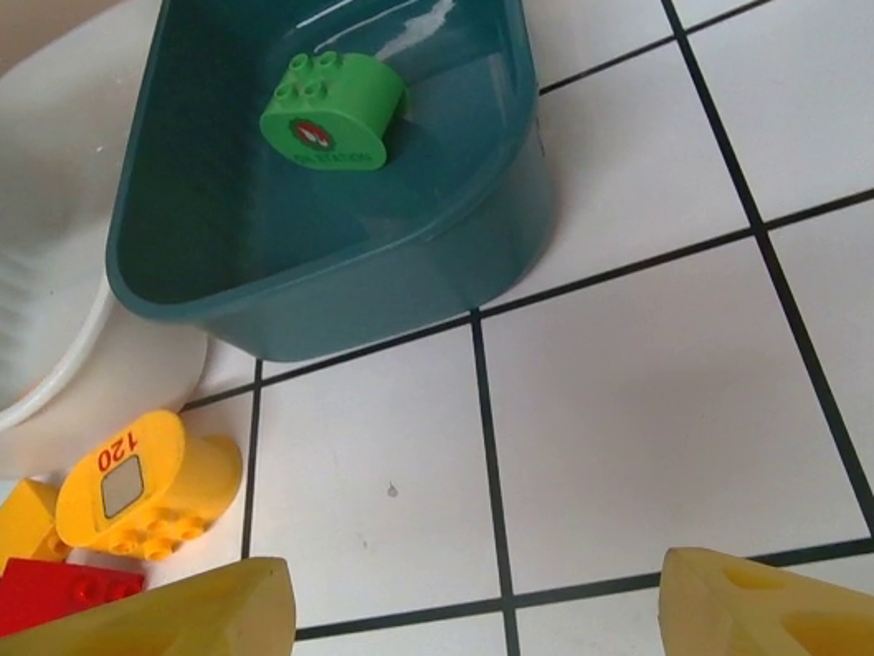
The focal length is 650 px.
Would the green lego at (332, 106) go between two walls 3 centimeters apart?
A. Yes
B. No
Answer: B. No
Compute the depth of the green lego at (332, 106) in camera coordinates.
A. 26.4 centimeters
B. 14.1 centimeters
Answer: A. 26.4 centimeters
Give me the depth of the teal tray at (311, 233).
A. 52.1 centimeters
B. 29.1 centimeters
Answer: B. 29.1 centimeters
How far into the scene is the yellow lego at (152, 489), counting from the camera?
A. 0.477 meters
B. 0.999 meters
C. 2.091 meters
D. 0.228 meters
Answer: D. 0.228 meters
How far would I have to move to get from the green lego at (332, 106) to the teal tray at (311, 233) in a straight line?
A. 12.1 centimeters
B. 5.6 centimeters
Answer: B. 5.6 centimeters
